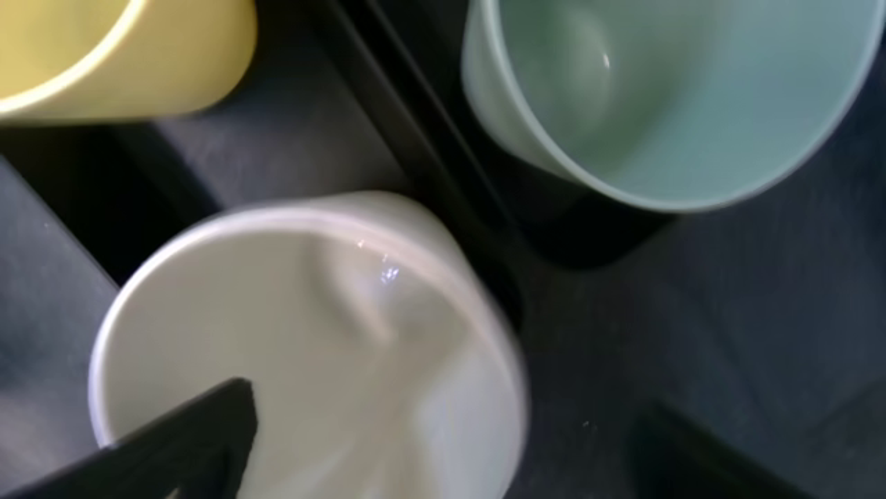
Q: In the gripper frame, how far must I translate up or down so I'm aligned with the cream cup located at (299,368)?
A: Down by 27 mm.
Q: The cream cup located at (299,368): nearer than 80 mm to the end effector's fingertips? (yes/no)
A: Yes.
